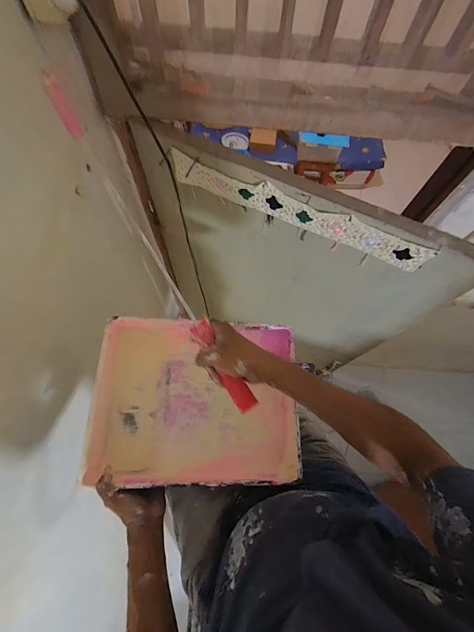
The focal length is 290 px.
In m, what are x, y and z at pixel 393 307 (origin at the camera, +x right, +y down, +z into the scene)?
(0.423, -0.022, 0.777)

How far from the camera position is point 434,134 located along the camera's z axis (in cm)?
61.3

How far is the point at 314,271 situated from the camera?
0.803m

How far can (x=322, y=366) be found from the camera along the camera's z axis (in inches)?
53.92

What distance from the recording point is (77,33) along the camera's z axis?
0.509 meters

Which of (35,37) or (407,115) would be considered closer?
(35,37)

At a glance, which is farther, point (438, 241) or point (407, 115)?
point (407, 115)

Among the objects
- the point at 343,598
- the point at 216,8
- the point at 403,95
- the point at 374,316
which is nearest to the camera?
the point at 343,598

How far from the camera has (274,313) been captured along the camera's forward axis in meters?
1.061

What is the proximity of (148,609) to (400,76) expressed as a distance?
3.049 feet

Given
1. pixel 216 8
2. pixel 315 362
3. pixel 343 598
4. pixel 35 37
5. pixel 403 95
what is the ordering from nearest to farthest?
pixel 343 598
pixel 35 37
pixel 216 8
pixel 403 95
pixel 315 362

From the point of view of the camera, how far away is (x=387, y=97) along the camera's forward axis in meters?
0.560

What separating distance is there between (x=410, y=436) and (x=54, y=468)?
68.8 cm

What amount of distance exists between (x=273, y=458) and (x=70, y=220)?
1.969 feet

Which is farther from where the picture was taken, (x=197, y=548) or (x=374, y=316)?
(x=374, y=316)

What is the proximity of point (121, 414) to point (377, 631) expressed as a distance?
1.527 feet

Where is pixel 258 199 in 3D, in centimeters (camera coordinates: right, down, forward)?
(4.8, -26.0, 63.9)

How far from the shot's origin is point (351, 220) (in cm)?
57.5

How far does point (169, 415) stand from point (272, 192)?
1.614ft

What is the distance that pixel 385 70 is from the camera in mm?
525

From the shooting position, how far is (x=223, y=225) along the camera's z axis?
2.606 ft

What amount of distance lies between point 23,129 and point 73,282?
28.0 cm

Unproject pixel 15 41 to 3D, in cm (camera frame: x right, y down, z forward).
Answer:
(-31.0, -38.3, 40.1)
